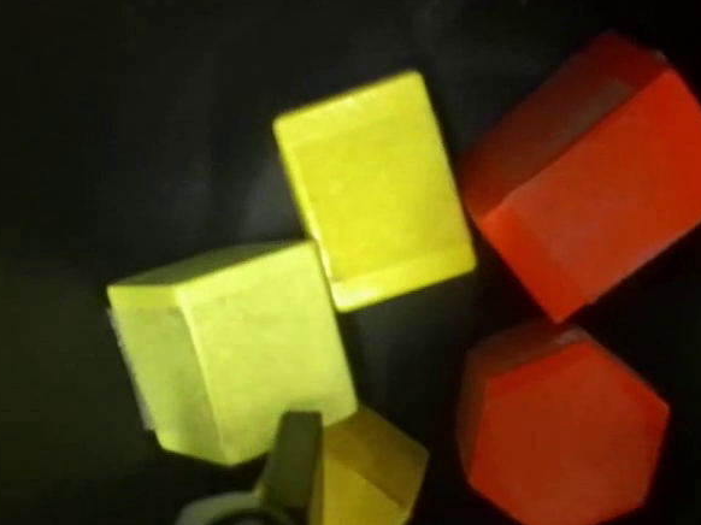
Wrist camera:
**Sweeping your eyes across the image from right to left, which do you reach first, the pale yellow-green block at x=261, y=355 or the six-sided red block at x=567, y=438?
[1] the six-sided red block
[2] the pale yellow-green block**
1

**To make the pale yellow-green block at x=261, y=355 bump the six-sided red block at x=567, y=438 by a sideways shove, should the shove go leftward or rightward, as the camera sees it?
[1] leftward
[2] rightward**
2

